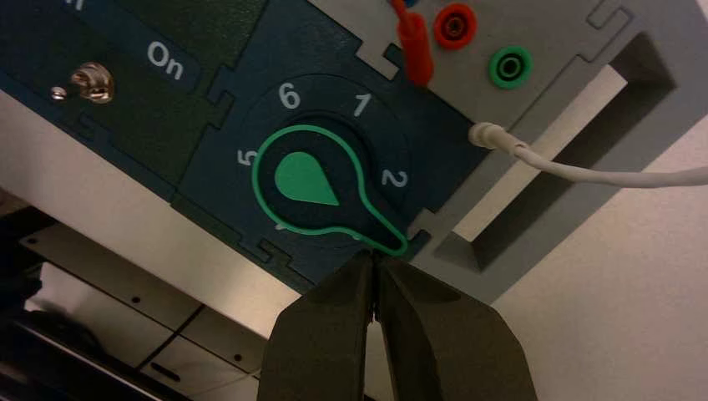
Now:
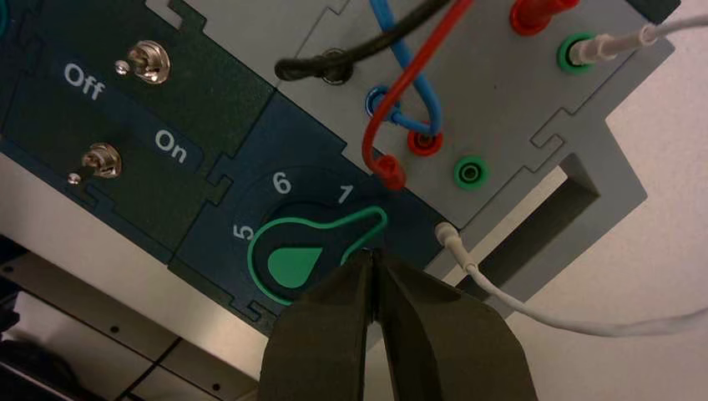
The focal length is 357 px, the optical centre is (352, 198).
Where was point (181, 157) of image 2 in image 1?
[177, 73]
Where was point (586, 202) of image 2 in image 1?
[657, 98]
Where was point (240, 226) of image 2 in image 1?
[245, 151]
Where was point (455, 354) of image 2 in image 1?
on the gripper
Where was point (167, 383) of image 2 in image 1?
[188, 353]
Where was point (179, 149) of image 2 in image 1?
[175, 64]
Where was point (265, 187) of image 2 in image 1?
[271, 103]
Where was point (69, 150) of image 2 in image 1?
[58, 73]
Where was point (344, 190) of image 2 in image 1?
[360, 100]
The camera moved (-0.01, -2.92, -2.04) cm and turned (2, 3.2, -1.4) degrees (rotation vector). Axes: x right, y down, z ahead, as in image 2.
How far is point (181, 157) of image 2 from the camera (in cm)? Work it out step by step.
In image 1: (177, 73)
Lens distortion: small
With the camera's turn undone = (177, 73) rotated by (-2, -3.2, 1.4) degrees = (157, 79)
Parallax in y = 79 − 157 = -78 px
Pixels from centre = 79 − 198 = -119 px
Depth = (focal length × move down − pixels from centre × move ahead) ÷ parallax = (357 × (-2.92) − (-119) × (-2.04)) ÷ (-78) = (-1042.44 − 242.76) ÷ (-78) = -1285.2 ÷ (-78) = 16.5 cm
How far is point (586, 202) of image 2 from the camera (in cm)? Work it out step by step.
In image 1: (657, 98)
Lens distortion: small
With the camera's turn undone = (657, 98) rotated by (-2, -3.2, 1.4) degrees = (624, 122)
Parallax in y = 122 − 202 = -80 px
Pixels from centre = 122 − 198 = -76 px
Depth = (focal length × move down − pixels from centre × move ahead) ÷ parallax = (357 × (-2.92) − (-76) × (-2.04)) ÷ (-80) = (-1042.44 − 155.04) ÷ (-80) = -1197.48 ÷ (-80) = 15.0 cm
